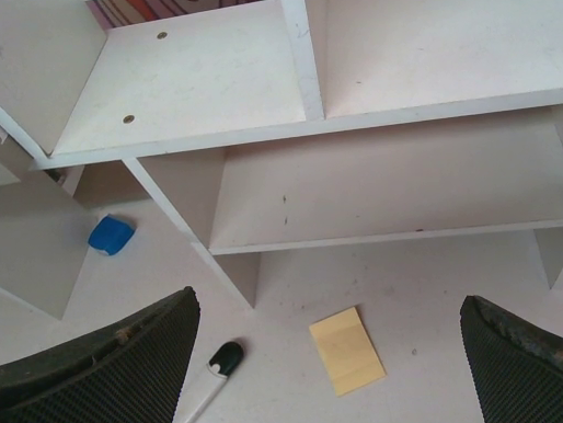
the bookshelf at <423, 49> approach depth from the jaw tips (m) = 0.188
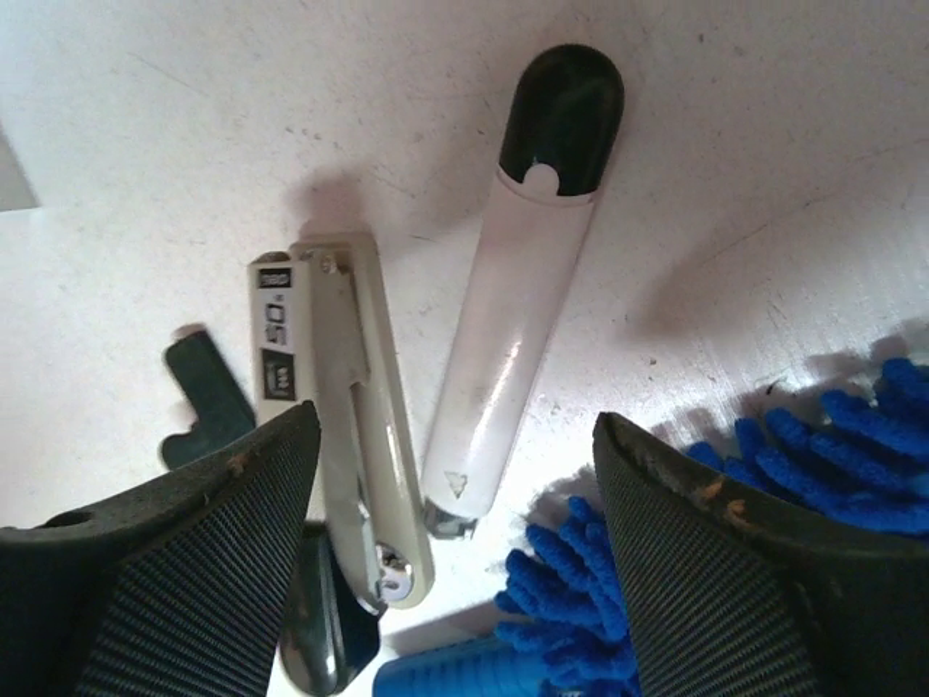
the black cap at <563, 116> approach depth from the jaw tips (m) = 0.051
